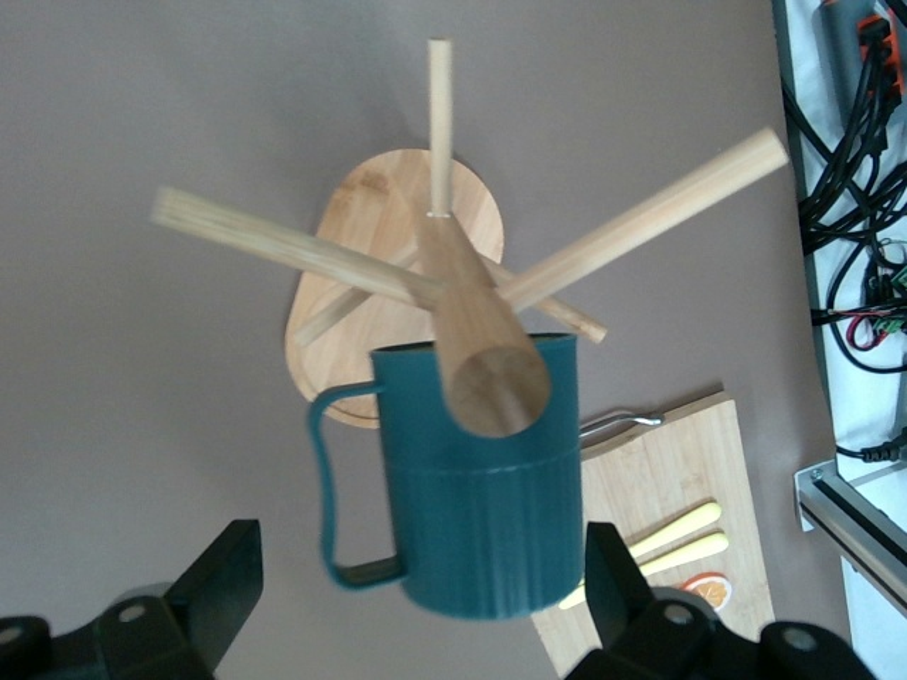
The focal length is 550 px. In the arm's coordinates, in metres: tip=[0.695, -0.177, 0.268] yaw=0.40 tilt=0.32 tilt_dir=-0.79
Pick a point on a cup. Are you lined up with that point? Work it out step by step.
Cup: at (486, 510)
Spot straight below the gripper: (419, 510)
Gap right in the picture ≈ 0.020 m
Gap up in the picture ≈ 0.004 m
Picture right, in the arm's axes = (cos(yaw), sin(yaw)) = (cos(0.40), sin(0.40)) = (0.921, 0.389)
Picture up, in the arm's axes = (-sin(yaw), cos(yaw)) = (-0.389, 0.921)
Move = gap right × picture right + gap up × picture up = 0.020 × (0.921, 0.389) + 0.004 × (-0.389, 0.921) = (0.017, 0.011) m
New position = tip + move = (0.695, -0.177) + (0.017, 0.011) = (0.712, -0.166) m
Length of the move = √(0.017² + 0.011²) = 0.02025 m
Lined up (within 0.02 m)? 0.02025 ≥ 0.02, so no
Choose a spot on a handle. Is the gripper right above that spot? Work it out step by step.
Handle: at (379, 573)
Spot straight below the gripper: (419, 510)
Gap right in the picture ≈ -0.016 m
Gap up in the picture ≈ -0.030 m
Picture right, in the arm's axes = (cos(yaw), sin(yaw)) = (cos(0.40), sin(0.40)) = (0.921, 0.389)
Picture up, in the arm's axes = (-sin(yaw), cos(yaw)) = (-0.389, 0.921)
Move = gap right × picture right + gap up × picture up = -0.016 × (0.921, 0.389) + (-0.030) × (-0.389, 0.921) = (-0.003, -0.034) m
New position = tip + move = (0.695, -0.177) + (-0.003, -0.034) = (0.692, -0.211) m
Length of the move = √((-0.003)² + (-0.034)²) = 0.034 m
Lined up (within 0.02 m)? 0.034 ≥ 0.02, so no
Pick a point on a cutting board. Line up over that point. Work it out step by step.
Cutting board: at (646, 475)
Spot straight below the gripper: (419, 510)
Gap right in the picture ≈ 0.207 m
Gap up in the picture ≈ -0.172 m, after correcting for the viewing angle (in raw pixels, the point is above the landing spot)
Picture right, in the arm's axes = (cos(yaw), sin(yaw)) = (cos(0.40), sin(0.40)) = (0.921, 0.389)
Picture up, in the arm's axes = (-sin(yaw), cos(yaw)) = (-0.389, 0.921)
Move = gap right × picture right + gap up × picture up = 0.207 × (0.921, 0.389) + (-0.172) × (-0.389, 0.921) = (0.258, -0.078) m
New position = tip + move = (0.695, -0.177) + (0.258, -0.078) = (0.953, -0.255) m
Length of the move = √(0.258² + (-0.078)²) = 0.270 m
Lined up to begin with (within 0.02 m)? 0.270 ≥ 0.02, so no
